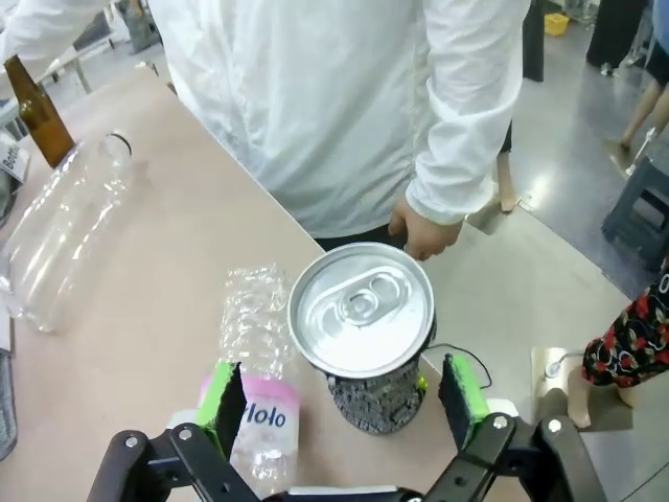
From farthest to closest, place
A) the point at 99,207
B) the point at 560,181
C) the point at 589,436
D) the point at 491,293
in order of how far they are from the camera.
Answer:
the point at 560,181
the point at 491,293
the point at 589,436
the point at 99,207

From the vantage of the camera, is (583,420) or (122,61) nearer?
(583,420)

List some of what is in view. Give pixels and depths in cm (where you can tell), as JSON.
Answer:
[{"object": "crushed clear plastic bottle", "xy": [251, 344]}, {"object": "dark can", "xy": [361, 313], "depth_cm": 13.0}]

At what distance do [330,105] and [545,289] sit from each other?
115.8 centimetres

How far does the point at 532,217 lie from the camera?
1409 mm

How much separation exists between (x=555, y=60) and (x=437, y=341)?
2.692 m

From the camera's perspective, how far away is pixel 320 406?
0.214 meters

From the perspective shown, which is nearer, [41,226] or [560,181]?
[41,226]

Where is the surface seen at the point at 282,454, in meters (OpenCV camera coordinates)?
(-0.026, 0.097, 0.169)

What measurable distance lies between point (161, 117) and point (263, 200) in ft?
0.924

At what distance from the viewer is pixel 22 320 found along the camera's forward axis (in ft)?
0.927

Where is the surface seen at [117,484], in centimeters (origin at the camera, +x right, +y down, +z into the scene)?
(-5.0, 5.2, 6.6)

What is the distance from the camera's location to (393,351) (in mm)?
120

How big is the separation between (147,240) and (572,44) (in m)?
3.922

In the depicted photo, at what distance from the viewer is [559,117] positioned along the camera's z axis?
186.4 centimetres

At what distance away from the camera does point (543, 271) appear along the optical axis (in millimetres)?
1244

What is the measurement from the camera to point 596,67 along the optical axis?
7.746 feet

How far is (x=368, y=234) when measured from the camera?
0.537 m
